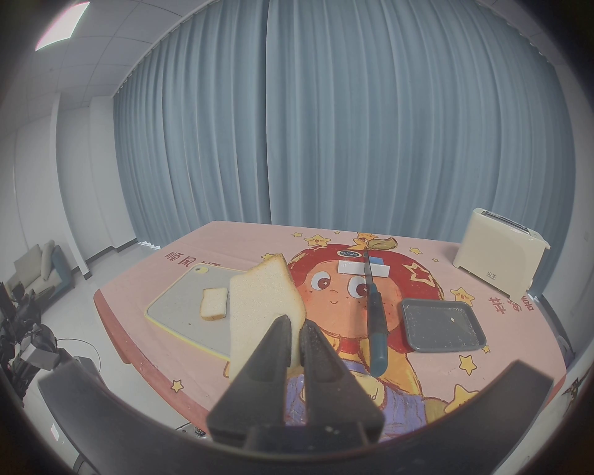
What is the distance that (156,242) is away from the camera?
6.585 feet

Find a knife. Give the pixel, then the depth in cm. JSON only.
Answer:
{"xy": [373, 315], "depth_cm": 17.9}

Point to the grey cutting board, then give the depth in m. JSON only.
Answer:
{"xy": [177, 305], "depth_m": 0.259}

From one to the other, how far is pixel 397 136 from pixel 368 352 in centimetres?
102.7

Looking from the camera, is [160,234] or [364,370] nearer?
[364,370]

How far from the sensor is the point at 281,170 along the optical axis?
3.345 feet

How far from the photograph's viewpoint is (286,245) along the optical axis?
1.585 feet

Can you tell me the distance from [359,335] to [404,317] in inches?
3.18

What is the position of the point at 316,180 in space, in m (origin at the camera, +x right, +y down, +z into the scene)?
(0.131, -0.380, 1.028)

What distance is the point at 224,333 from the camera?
21.8 centimetres

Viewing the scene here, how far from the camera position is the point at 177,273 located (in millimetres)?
357

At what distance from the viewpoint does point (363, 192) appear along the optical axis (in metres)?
0.924

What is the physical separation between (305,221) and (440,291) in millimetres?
934

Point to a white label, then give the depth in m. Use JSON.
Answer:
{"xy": [359, 269], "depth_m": 0.339}

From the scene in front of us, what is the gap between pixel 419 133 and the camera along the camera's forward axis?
68.5 centimetres

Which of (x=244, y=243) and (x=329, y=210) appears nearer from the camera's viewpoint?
(x=244, y=243)

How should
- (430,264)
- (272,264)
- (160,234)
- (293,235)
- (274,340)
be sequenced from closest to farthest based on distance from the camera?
(274,340) < (272,264) < (430,264) < (293,235) < (160,234)

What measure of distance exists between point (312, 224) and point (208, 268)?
860 mm

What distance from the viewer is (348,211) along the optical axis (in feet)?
3.342

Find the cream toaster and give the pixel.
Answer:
(499,252)

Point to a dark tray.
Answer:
(442,325)

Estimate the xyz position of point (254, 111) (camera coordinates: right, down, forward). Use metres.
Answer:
(-0.282, -0.831, 0.868)
